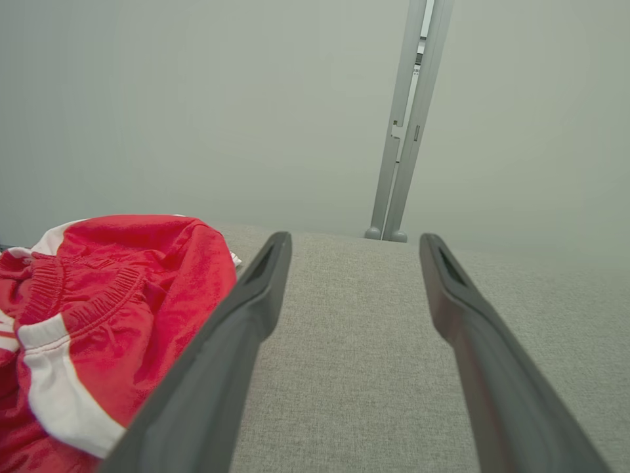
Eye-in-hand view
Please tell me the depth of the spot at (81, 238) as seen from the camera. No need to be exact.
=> 34 centimeters
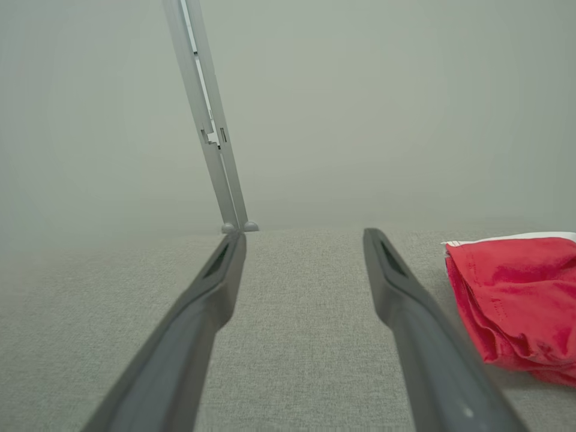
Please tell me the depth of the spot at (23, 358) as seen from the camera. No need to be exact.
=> 31 centimeters
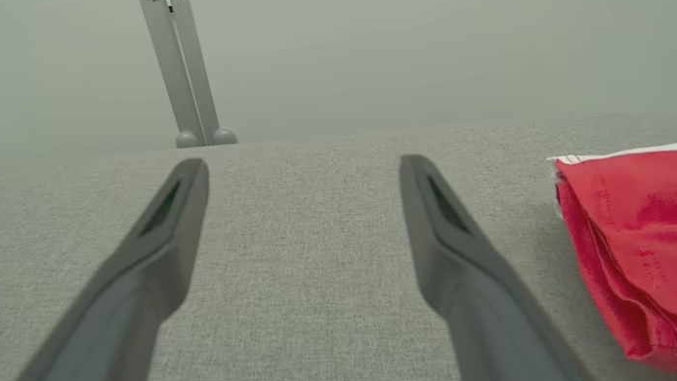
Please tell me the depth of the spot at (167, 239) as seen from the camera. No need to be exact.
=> 9 centimeters
